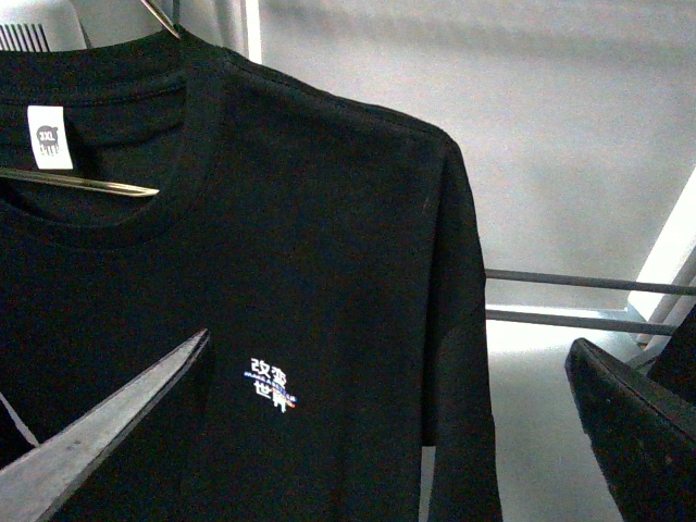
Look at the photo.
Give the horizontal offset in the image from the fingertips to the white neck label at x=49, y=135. 17.8 cm left
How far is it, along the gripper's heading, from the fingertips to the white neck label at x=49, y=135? 16.8 cm
